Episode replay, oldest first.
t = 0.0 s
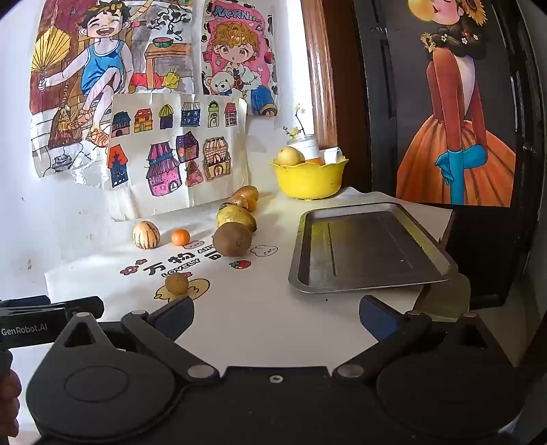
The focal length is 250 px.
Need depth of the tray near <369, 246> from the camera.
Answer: 36.0 centimetres
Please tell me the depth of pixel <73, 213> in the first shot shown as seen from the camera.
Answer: 36.8 centimetres
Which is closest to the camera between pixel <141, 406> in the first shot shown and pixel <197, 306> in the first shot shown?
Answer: pixel <141, 406> in the first shot shown
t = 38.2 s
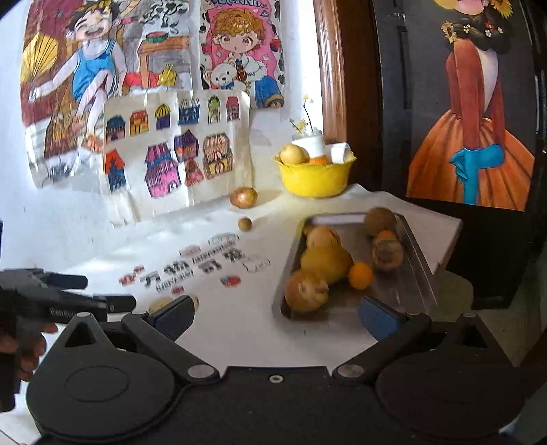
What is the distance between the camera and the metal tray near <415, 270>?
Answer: 31.9 centimetres
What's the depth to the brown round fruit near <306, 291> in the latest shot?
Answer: 27.7 centimetres
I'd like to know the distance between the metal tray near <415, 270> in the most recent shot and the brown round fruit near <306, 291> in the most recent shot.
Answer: 16.8 centimetres
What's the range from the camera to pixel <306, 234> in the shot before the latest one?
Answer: 42.0 centimetres
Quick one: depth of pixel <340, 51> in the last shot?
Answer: 54.0 centimetres
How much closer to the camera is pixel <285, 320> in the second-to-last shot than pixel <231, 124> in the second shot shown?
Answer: 32.3 centimetres
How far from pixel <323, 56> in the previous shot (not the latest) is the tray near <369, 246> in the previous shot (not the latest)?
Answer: 59.3 centimetres
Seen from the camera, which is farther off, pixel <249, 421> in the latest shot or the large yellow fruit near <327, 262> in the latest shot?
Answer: the large yellow fruit near <327, 262> in the latest shot
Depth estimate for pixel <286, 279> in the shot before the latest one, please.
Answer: 30.8 centimetres
